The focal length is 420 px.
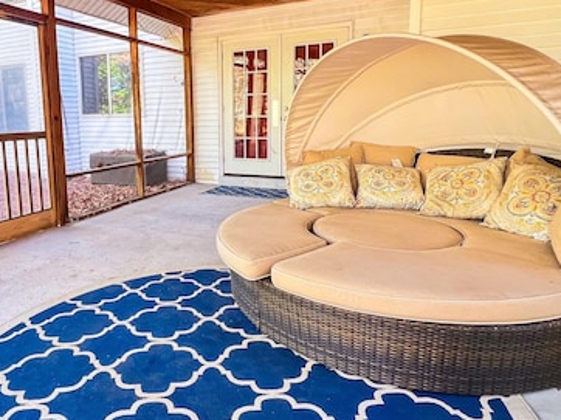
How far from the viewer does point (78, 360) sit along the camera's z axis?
2.08 metres

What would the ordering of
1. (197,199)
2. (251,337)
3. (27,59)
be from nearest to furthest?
(251,337), (27,59), (197,199)

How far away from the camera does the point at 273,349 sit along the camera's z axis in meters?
2.33

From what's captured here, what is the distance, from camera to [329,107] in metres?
3.78

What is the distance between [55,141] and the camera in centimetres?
418

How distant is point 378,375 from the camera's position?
2.09 m

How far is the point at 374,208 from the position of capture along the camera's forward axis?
3.38m

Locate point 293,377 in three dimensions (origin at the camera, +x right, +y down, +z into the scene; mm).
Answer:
(38, 780, 2102)

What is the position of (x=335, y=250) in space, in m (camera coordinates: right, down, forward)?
(0.28, 0.21, 2.38)

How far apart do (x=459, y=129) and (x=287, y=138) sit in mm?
1413

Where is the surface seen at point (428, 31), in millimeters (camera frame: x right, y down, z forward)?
(1293, -1617, 3848)

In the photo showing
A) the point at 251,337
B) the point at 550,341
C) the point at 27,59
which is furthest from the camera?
the point at 27,59

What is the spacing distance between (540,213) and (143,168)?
4842 mm

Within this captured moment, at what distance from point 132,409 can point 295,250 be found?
1128mm

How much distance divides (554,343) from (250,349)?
52.6 inches

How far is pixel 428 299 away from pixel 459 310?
12cm

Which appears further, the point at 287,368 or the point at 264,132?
the point at 264,132

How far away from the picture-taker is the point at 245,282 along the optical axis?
2.43 metres

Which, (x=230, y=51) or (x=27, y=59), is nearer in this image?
(x=27, y=59)

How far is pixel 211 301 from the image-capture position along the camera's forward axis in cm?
281

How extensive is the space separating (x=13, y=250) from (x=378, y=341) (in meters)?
3.27

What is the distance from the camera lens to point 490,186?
3.10 meters

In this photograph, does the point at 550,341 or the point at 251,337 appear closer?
the point at 550,341
